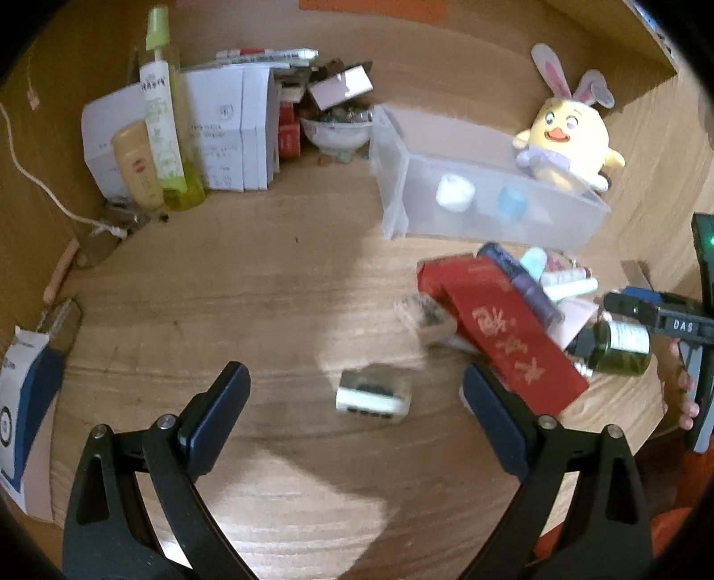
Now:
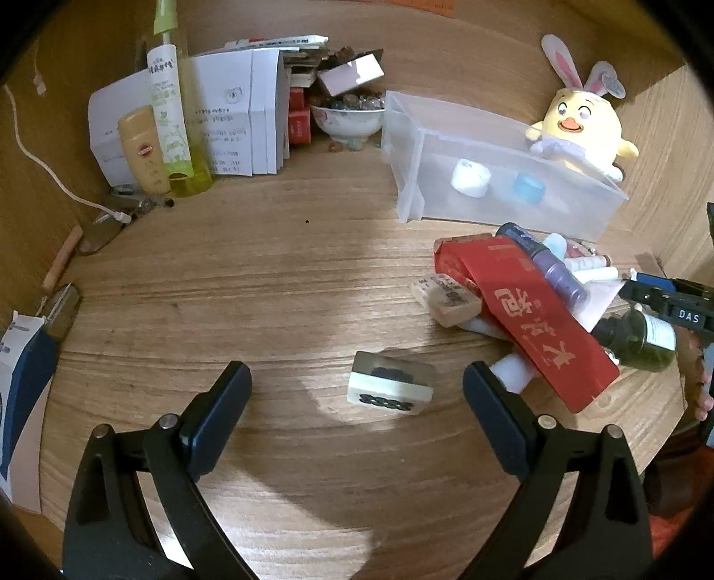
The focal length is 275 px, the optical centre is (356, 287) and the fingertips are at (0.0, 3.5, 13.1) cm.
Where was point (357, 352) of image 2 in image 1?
[344, 368]
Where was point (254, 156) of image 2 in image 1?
[245, 172]
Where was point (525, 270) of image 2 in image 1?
[502, 291]
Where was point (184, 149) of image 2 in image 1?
[177, 166]
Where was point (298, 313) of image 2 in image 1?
[290, 331]
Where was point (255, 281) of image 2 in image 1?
[250, 299]
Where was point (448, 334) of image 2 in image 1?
[426, 350]
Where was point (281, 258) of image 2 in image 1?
[273, 277]
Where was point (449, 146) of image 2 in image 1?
[433, 167]
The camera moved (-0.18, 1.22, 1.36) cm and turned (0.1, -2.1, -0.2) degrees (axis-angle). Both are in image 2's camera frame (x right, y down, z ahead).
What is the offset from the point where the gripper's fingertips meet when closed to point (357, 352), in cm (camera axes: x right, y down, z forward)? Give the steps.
Same point in image 1: (344, 368)
Lens distortion: too large to triangulate
Depth by eye ≈ 11.4 cm
Right of the camera = (x - centre x) × depth / focal length = (357 - 356) × 11.4 / 275 = 0.0 cm
Down from the camera = (y - centre y) × depth / focal length = (352 - 287) × 11.4 / 275 = 2.7 cm
From the fingertips = (right, down, depth) - fingertips = (0.0, 2.7, 11.4) - (0.0, 3.5, 13.1) = (0.0, -0.8, -1.7) cm
If I closed now, would that point be between the fingertips? maybe
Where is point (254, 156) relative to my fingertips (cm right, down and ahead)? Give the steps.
Same point in image 1: (245, 172)
Lens distortion: too large to triangulate
Depth by eye ≈ 23.5 cm
Right of the camera ≈ -10.1 cm
Down from the camera ≈ -13.0 cm
From the fingertips = (right, down, depth) - fingertips = (-10.1, -13.0, 23.5) - (0.0, 3.5, 13.1) = (-10.1, -16.5, 10.4) cm
If I closed now, would that point be between the fingertips? no
